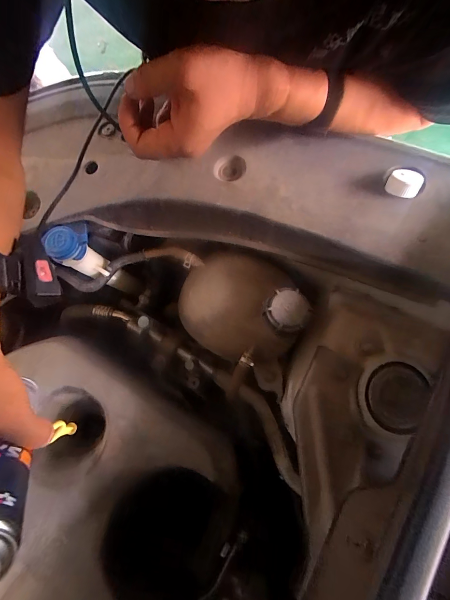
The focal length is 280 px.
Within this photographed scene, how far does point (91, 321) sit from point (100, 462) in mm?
367

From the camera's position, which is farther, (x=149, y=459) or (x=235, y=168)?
(x=235, y=168)

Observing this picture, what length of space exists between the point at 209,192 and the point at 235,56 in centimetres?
14.1

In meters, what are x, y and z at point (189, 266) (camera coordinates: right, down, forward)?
(-0.051, -0.048, 0.408)

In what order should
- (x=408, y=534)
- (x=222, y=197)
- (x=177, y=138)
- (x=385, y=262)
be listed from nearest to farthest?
(x=408, y=534), (x=177, y=138), (x=385, y=262), (x=222, y=197)

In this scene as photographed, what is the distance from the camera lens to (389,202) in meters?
0.322

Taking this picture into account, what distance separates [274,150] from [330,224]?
126mm

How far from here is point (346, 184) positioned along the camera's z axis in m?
0.333

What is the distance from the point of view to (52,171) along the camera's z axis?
40.4cm

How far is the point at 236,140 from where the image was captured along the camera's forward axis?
364mm

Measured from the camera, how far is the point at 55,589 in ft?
0.949

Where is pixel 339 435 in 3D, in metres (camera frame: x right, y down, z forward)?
(0.131, 0.156, 0.325)

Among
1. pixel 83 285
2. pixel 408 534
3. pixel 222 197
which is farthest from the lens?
pixel 83 285

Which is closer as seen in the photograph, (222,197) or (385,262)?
(385,262)

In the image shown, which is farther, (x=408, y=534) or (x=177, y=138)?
(x=177, y=138)

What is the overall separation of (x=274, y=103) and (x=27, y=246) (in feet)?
0.930

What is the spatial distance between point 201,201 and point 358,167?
19.3cm

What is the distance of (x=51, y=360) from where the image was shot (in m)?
0.397

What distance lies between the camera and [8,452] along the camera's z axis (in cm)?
22.3

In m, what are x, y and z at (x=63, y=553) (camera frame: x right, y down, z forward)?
(-0.170, 0.267, 0.298)

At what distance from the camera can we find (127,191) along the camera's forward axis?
368 mm

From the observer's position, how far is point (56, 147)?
0.405 m

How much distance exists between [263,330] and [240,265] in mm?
92
